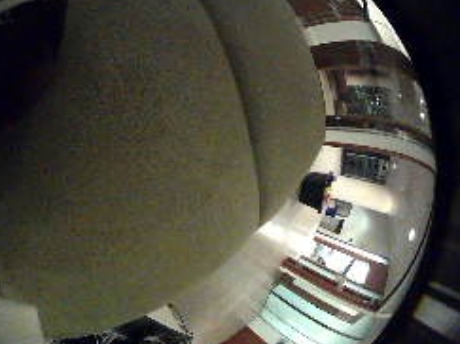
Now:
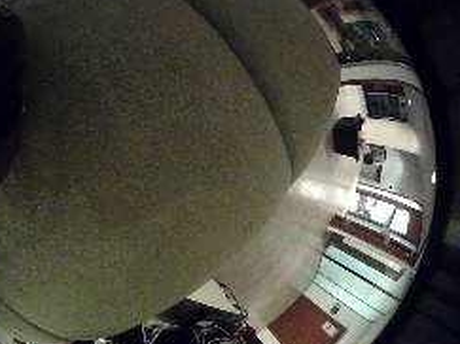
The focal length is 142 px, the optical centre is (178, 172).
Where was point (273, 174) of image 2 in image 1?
[245, 224]
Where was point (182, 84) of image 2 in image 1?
[203, 145]
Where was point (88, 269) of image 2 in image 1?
[76, 283]
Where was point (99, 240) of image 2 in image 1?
[97, 261]
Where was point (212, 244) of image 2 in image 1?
[187, 273]
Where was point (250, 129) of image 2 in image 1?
[239, 189]
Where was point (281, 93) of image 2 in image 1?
[269, 161]
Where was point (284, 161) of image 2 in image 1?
[255, 214]
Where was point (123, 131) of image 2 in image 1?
[149, 174]
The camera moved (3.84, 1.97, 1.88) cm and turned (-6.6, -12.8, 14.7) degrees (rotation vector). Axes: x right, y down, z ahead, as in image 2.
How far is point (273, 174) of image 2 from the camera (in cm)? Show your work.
In image 1: (245, 224)
Lens distortion: too large to triangulate
Depth ≈ 14.5 cm
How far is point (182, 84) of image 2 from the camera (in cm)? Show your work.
In image 1: (203, 145)
Lens distortion: too large to triangulate
Depth ≈ 9.7 cm
